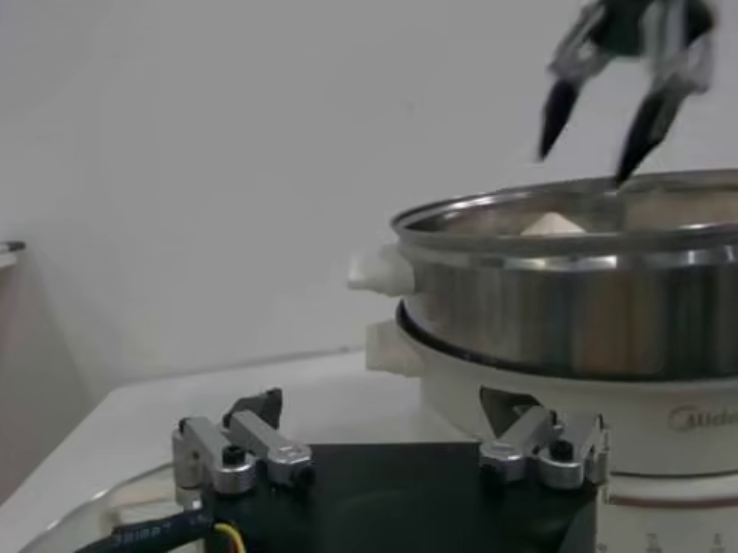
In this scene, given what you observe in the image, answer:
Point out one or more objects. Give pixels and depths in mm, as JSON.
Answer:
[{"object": "steamer wall", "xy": [621, 302], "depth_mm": 229}]

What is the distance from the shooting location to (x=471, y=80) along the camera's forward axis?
0.641 metres

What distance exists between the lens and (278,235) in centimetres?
66.5

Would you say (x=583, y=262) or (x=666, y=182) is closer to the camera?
(x=583, y=262)

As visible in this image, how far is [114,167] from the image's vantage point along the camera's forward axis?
0.622 meters

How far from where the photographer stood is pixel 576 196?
0.457 metres

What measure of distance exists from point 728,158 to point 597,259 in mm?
631

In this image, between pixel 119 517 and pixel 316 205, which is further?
pixel 316 205

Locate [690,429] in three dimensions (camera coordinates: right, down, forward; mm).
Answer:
(153, 73, 236)

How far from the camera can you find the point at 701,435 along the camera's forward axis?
0.777 ft

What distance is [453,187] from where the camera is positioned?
2.208ft

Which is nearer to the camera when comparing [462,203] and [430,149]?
[462,203]

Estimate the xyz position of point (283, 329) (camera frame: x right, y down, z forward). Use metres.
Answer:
(-0.122, 0.076, 0.698)

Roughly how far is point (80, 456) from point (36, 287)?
10.35 inches

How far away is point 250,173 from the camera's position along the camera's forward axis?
0.642 m

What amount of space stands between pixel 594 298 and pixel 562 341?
2.7cm

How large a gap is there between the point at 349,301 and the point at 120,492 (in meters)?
0.406

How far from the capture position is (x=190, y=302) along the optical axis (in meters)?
0.675
